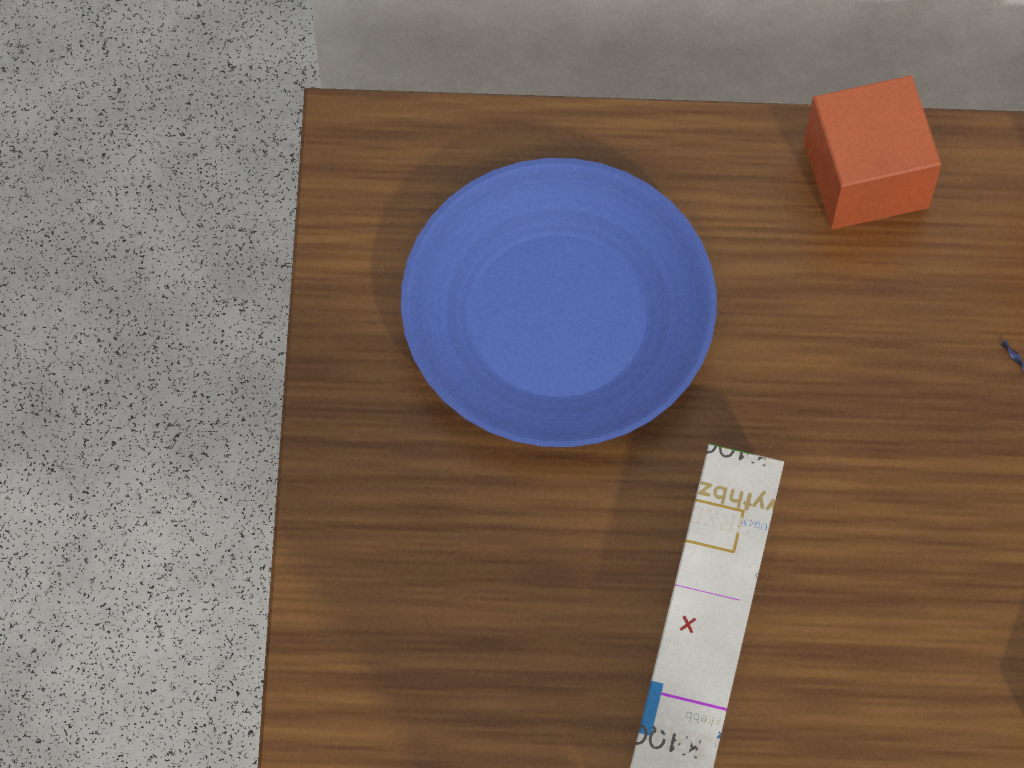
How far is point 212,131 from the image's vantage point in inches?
98.76

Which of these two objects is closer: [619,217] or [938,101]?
[619,217]

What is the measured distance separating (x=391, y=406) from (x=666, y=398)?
0.143 m

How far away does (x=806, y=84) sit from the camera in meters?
1.862

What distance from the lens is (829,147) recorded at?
1568mm

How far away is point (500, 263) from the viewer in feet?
5.236

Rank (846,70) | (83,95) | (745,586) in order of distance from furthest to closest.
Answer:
(83,95) → (846,70) → (745,586)

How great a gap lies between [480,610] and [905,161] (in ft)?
1.041

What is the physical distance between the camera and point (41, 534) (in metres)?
2.375

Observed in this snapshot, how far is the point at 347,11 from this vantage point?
1798mm

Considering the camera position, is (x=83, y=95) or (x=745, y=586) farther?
(x=83, y=95)

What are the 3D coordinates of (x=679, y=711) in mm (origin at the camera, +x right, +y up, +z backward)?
(80, -157, -1460)

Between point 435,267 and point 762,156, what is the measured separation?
0.619 feet

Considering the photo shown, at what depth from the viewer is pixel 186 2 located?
2554mm

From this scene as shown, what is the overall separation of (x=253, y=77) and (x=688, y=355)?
3.423 ft

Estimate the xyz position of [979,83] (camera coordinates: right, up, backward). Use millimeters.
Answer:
(285, 183, -1853)

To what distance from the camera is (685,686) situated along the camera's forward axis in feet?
4.807
